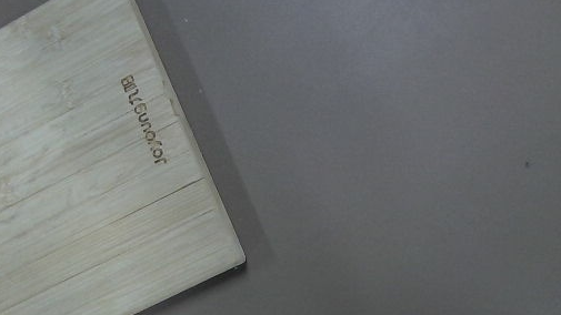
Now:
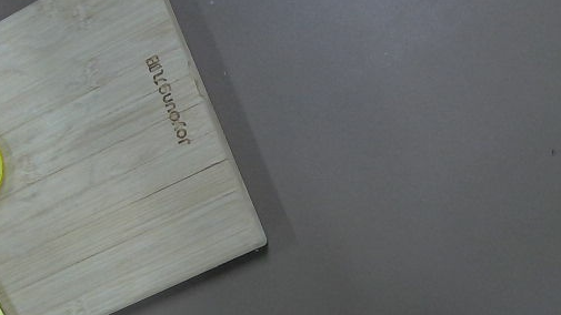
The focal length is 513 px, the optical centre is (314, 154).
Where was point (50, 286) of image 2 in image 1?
[31, 308]
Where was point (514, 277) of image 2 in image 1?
[491, 290]
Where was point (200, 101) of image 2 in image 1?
[176, 120]
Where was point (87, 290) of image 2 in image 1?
[67, 311]
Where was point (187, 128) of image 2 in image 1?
[163, 147]
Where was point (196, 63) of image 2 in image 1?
[171, 82]
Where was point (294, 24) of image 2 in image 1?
[269, 41]
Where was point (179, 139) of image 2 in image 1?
[155, 158]
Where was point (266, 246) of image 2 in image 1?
[244, 264]
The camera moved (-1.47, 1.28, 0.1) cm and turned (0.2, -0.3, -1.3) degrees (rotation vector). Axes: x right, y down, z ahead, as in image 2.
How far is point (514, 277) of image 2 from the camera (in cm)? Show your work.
In image 1: (491, 290)
Lens distortion: small
Without the rotation = (491, 290) rotated by (-0.2, 0.3, 1.3) degrees = (491, 296)
Parallax in x = 491 - 514 = -23 px
Pixels from centre = 491 - 314 = 177 px
Depth = (focal length * move right - pixels from centre * move ahead) / parallax = (513 * (-1.47) - 177 * 0.1) / (-23) = (-754.11 - 17.7) / (-23) = -771.81 / (-23) = 33.6 cm
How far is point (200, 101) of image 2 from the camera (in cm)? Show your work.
In image 1: (176, 120)
Lens distortion: small
Without the rotation = (176, 120) rotated by (-0.2, 0.3, 1.3) degrees = (180, 119)
Parallax in x = 180 - 200 = -20 px
Pixels from centre = 180 - 314 = -134 px
Depth = (focal length * move right - pixels from centre * move ahead) / parallax = (513 * (-1.47) - (-134) * 0.1) / (-20) = (-754.11 - (-13.4)) / (-20) = -740.71 / (-20) = 37.0 cm
